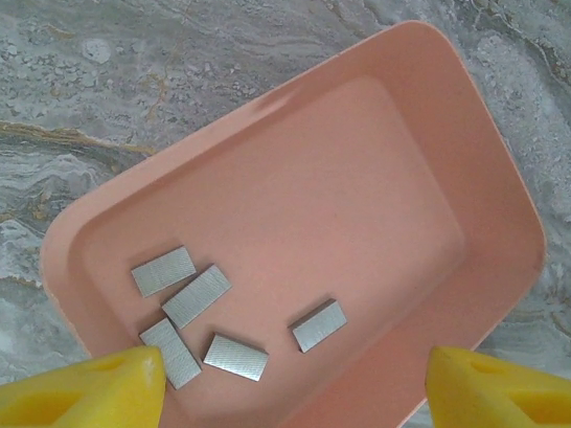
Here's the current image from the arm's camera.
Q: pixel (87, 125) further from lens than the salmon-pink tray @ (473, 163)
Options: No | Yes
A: No
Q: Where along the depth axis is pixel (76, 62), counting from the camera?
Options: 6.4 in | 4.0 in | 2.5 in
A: 6.4 in
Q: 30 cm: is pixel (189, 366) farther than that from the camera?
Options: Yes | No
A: No
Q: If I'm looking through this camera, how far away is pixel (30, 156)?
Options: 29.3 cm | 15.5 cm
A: 15.5 cm
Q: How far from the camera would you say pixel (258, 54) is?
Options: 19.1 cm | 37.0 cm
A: 19.1 cm
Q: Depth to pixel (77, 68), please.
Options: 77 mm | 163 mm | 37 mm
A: 163 mm
